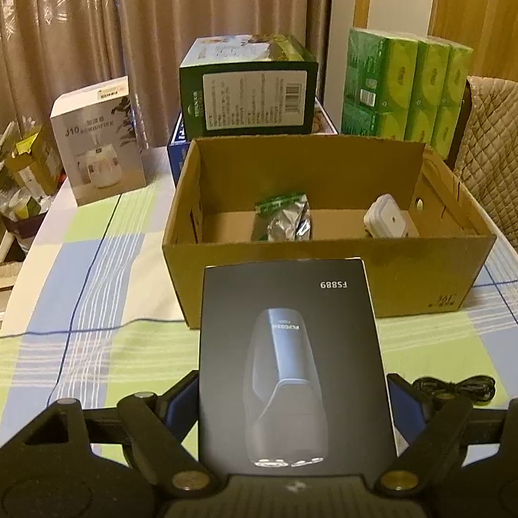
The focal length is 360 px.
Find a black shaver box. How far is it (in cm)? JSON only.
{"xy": [290, 367], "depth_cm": 13.6}
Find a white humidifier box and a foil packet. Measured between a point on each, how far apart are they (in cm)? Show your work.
White humidifier box: at (97, 140), depth: about 46.6 cm
Foil packet: at (280, 216), depth: about 46.3 cm
Gap across the image: about 32.9 cm
Depth gap = 46.6 - 46.3 = 0.3 cm
Distance = sqrt(gap across the image^2 + depth gap^2) = sqrt(32.9^2 + 0.3^2) = 32.9 cm
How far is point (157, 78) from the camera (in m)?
1.231
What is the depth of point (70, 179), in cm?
49.0
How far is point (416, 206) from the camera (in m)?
0.525
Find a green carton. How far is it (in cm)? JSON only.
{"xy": [248, 97], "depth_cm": 46.5}
